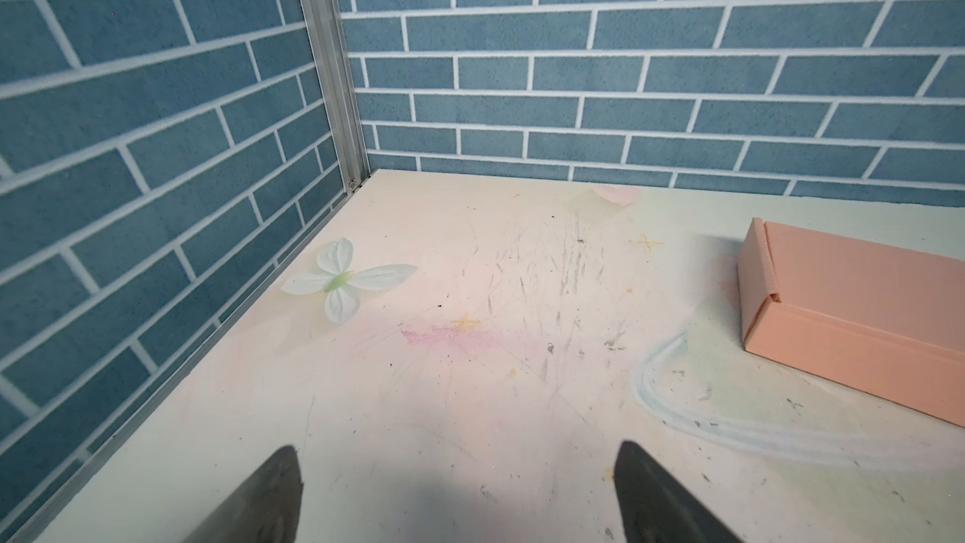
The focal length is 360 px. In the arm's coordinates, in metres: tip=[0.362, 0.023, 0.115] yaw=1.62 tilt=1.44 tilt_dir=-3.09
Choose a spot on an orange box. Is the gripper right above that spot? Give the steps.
Orange box: pixel (867, 313)
Where the gripper would land: below the image
Gap right in the image ~ 0.247 m
Gap up in the image ~ 0.107 m
Image right, in the arm's axes = (cos(yaw), sin(yaw)) = (cos(1.62), sin(1.62)) = (-0.049, 0.999)
Image up, in the arm's axes = (-sin(yaw), cos(yaw)) = (-0.999, -0.049)
Move = gap right * image right + gap up * image up = 0.247 * (-0.049, 0.999) + 0.107 * (-0.999, -0.049) = (-0.119, 0.242) m
Goal = tip + move = (0.362, 0.023) + (-0.119, 0.242) = (0.243, 0.265) m
Length of the move = sqrt((-0.119)**2 + 0.242**2) = 0.270 m
Lined up (within 0.02 m)? 0.270 >= 0.02, so no
